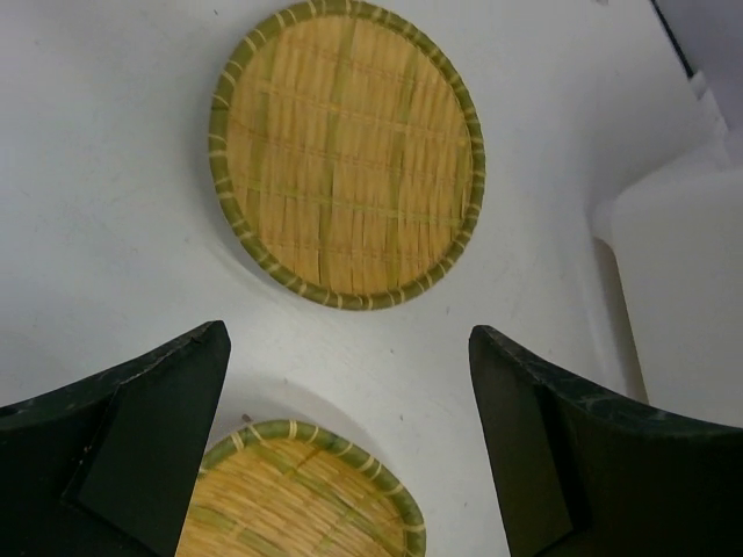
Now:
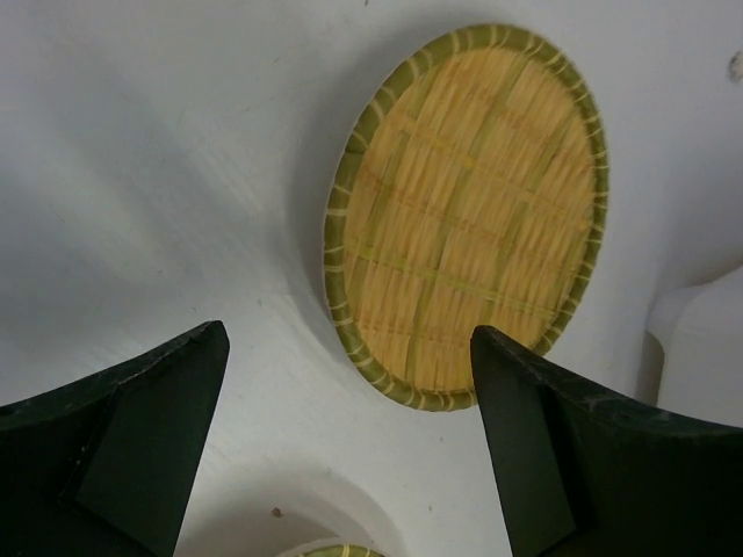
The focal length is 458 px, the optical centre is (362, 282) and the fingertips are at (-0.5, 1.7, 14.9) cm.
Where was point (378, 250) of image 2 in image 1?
[267, 183]
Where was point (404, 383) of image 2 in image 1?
[319, 287]
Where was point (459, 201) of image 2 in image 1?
[335, 140]
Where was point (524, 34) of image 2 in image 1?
[340, 1]
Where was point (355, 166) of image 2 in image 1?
[223, 119]
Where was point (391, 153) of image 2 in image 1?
[256, 109]
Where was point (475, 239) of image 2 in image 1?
[362, 169]
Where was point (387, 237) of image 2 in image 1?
[273, 173]
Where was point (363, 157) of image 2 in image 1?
[229, 112]
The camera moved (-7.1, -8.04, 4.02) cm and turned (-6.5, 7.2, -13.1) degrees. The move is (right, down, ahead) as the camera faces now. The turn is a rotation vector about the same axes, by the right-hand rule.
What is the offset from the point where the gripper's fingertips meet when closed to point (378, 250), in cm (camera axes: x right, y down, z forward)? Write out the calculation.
Match in image 1: (267, 183)
Lens distortion: small
With the camera's turn undone = (267, 183) rotated by (6.5, -7.2, 13.1) degrees = (234, 96)
Parallax in y = 96 − 250 = -154 px
Pixels from centre = 96 − 282 = -186 px
Depth = (focal length × move down − pixels from centre × move ahead) ÷ parallax = (458 × (-8.04) − (-186) × 4.02) ÷ (-154) = (-3682.32 − (-747.72)) ÷ (-154) = -2934.6 ÷ (-154) = 19.1 cm
Right of the camera = (x − centre x) × depth ÷ focal length = (378 − 362) × 19.1 ÷ 458 = 0.7 cm
Down from the camera = (y − centre y) × depth ÷ focal length = (250 − 282) × 19.1 ÷ 458 = -1.3 cm
From the fingertips = (right, down, depth) − fingertips = (0.7, -1.3, 19.1) − (-0.5, 1.7, 14.9) = (1.2, -3.0, 4.2) cm
Would the fingertips close on that exact spot? no
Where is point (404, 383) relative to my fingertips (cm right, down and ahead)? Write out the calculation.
Match in image 1: (319, 287)
Lens distortion: small
With the camera's turn undone = (319, 287) rotated by (6.5, -7.2, 13.1) degrees = (266, 218)
Parallax in y = 218 − 383 = -165 px
Pixels from centre = 218 − 282 = -64 px
Depth = (focal length × move down − pixels from centre × move ahead) ÷ parallax = (458 × (-8.04) − (-64) × 4.02) ÷ (-165) = (-3682.32 − (-257.28)) ÷ (-165) = -3425.04 ÷ (-165) = 20.8 cm
Right of the camera = (x − centre x) × depth ÷ focal length = (404 − 362) × 20.8 ÷ 458 = 1.9 cm
Down from the camera = (y − centre y) × depth ÷ focal length = (383 − 282) × 20.8 ÷ 458 = 4.6 cm
From the fingertips = (right, down, depth) − fingertips = (1.9, 4.6, 20.8) − (-0.5, 1.7, 14.9) = (2.4, 2.9, 5.9) cm
Would the fingertips close on that exact spot? no
